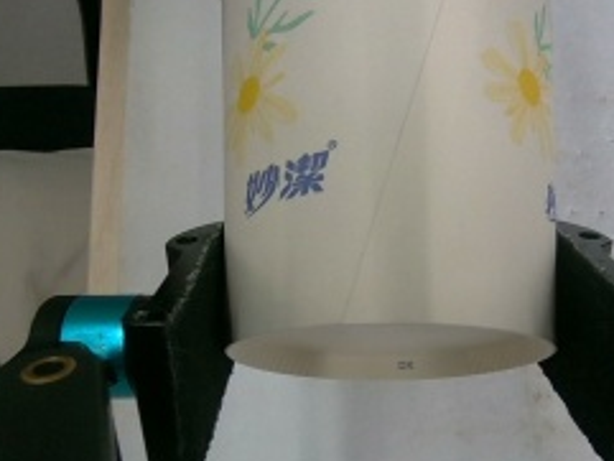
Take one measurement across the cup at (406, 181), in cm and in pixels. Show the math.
Physical size ≈ 4.8 cm
Endpoints: (224, 185), (550, 178)
Apparent size = √((550 − 224)² + (185 − 178)²) = 326 px
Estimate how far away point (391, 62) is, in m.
0.069
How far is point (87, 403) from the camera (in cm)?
6.2
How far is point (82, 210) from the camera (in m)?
0.360
